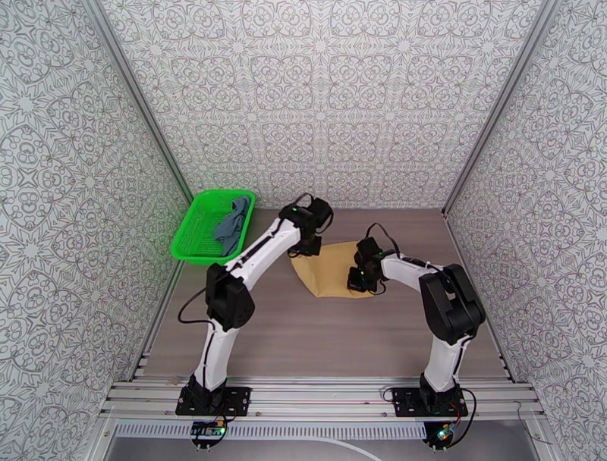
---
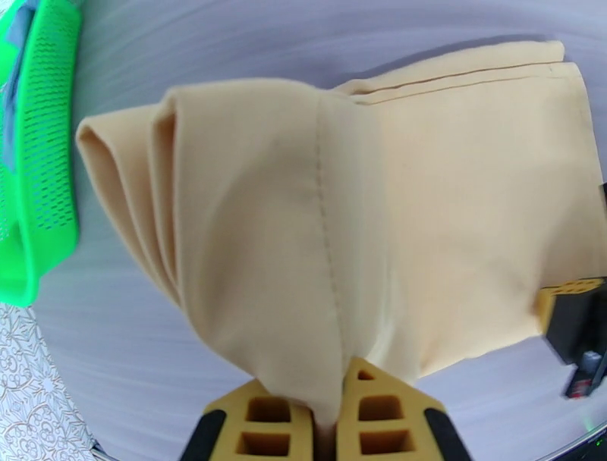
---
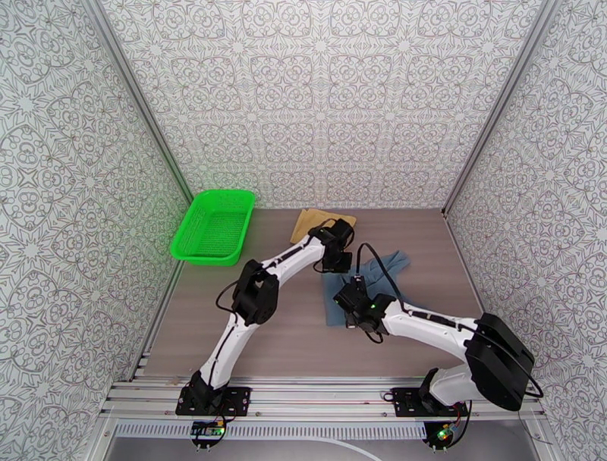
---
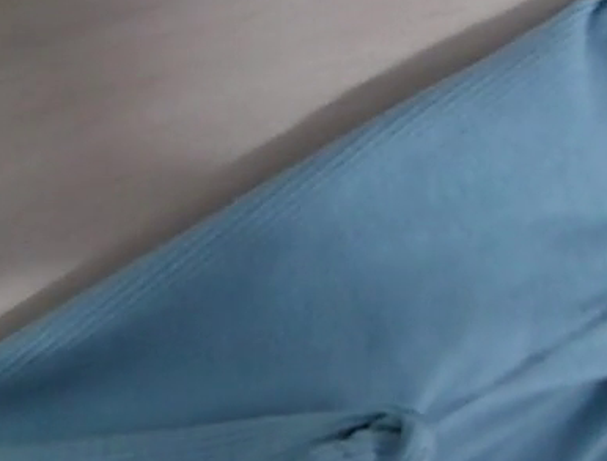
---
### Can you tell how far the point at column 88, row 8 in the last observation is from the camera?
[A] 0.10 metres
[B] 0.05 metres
A

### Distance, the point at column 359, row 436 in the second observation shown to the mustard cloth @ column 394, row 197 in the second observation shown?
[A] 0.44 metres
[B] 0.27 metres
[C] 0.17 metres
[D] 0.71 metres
C

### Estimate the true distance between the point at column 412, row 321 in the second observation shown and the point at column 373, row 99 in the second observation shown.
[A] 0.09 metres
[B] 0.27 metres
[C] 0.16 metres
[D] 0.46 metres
C

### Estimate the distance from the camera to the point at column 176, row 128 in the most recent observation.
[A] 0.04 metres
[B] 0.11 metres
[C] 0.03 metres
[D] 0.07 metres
B

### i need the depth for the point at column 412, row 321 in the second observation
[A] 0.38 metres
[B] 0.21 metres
B

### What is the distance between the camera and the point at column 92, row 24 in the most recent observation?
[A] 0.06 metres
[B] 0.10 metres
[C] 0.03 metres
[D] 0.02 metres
B

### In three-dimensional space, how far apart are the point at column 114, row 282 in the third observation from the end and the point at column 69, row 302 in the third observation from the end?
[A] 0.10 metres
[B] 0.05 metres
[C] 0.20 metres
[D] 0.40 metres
A

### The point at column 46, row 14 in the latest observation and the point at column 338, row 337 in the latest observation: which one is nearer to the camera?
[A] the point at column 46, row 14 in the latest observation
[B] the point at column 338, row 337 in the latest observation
A

